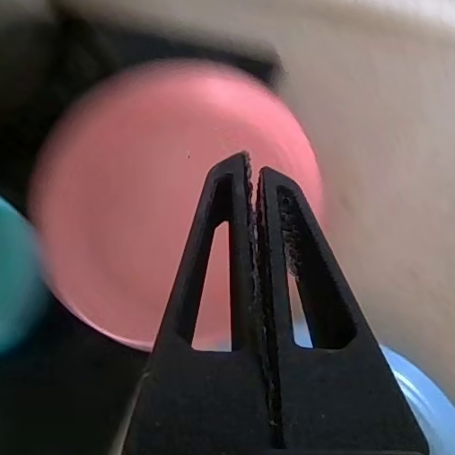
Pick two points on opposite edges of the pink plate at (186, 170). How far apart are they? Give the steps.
Physical size ≈ 20.3 cm
Endpoints: (47, 273), (282, 101)
Apparent size = √((282 − 47)² + (273 − 101)²) = 291 px
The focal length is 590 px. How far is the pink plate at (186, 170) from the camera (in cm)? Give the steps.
Distance = focal length × physical size ÷ apparent size = 590 × 20.3 ÷ 291 = 41.2 cm
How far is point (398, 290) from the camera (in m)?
0.374
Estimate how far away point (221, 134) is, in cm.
42.8
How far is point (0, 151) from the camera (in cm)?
45.8
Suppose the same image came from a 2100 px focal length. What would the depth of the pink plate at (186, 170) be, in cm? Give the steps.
Distance = focal length × physical size ÷ apparent size = 2100 × 20.3 ÷ 291 = 146.5 cm
